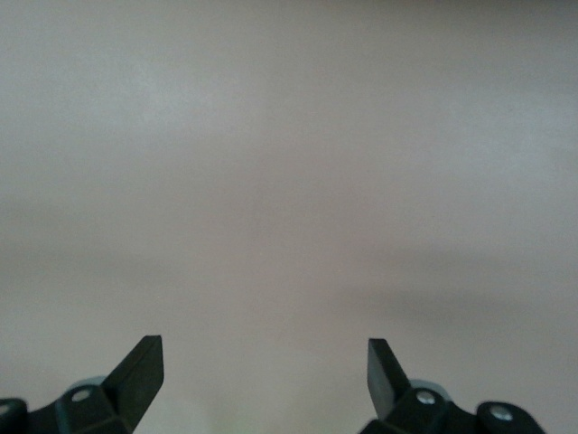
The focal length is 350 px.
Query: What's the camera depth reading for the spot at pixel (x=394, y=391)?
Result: The spot at pixel (x=394, y=391) lies at roughly 4.5in from the camera.
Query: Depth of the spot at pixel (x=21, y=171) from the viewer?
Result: In this image, the depth of the spot at pixel (x=21, y=171) is roughly 22.9in.
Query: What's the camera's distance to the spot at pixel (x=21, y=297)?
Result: The spot at pixel (x=21, y=297) is at a depth of 24.4in.
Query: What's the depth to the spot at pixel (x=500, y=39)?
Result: The picture puts the spot at pixel (x=500, y=39) at a depth of 20.4in.
